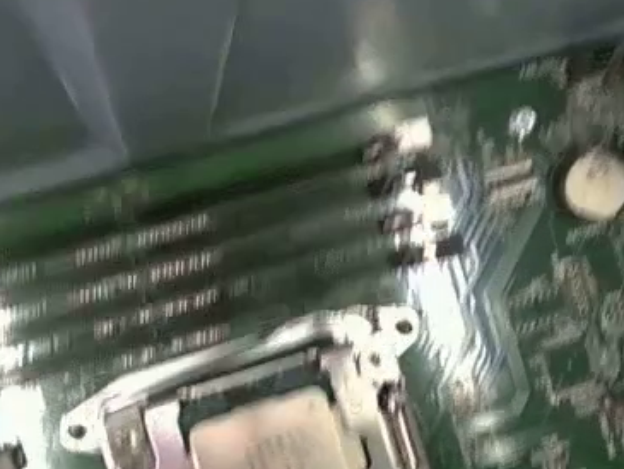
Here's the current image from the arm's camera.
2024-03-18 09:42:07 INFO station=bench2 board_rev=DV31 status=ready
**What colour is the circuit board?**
The circuit board is green.

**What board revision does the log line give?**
The log line gives the board revision as DV31.

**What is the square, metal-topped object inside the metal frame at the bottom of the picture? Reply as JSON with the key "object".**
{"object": "CPU"}

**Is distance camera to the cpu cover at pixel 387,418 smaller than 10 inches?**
yes

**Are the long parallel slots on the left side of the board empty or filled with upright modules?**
The long slots look empty, with no upright modules in them.

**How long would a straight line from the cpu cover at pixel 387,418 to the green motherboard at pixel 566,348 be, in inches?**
around 2.3 inches

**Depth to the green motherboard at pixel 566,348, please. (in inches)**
around 8.0 inches

